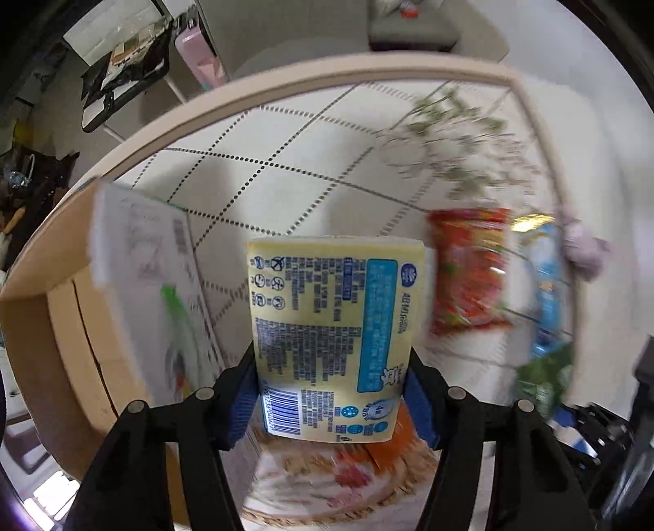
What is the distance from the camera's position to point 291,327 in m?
0.089

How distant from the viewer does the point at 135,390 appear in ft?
0.280

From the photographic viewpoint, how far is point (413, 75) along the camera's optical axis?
0.587 ft

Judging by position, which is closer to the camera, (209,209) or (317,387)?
(317,387)

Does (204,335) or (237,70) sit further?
(237,70)

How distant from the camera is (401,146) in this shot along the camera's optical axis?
0.184 metres

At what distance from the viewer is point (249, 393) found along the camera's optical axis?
8.8 centimetres

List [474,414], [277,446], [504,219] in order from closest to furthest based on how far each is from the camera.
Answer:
[474,414]
[504,219]
[277,446]

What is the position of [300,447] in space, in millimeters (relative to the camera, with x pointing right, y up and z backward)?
(-27, -162, -198)

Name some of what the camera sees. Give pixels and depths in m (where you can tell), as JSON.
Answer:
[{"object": "cardboard box", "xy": [49, 319]}, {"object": "yellow tissue pack", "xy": [327, 339], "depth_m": 0.089}, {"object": "white quilted mat", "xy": [286, 192], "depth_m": 0.186}, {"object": "white paper sheet", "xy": [139, 262], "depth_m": 0.116}]

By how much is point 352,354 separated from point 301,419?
0.132 feet

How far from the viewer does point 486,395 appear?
0.197 metres

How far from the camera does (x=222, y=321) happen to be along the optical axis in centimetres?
19.1

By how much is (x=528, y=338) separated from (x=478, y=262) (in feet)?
0.403

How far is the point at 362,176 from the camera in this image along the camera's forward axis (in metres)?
0.185

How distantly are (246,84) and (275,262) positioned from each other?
0.212m

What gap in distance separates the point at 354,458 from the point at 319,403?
0.546 feet

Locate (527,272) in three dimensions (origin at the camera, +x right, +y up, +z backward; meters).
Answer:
(0.195, 0.005, -0.190)
